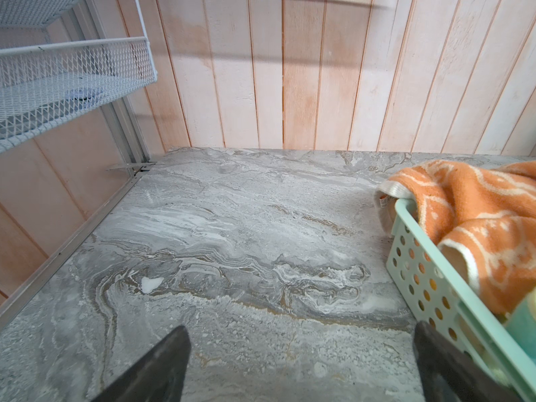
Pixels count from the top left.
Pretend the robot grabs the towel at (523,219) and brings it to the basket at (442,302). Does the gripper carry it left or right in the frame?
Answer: Left
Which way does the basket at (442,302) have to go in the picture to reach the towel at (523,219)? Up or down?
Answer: Up
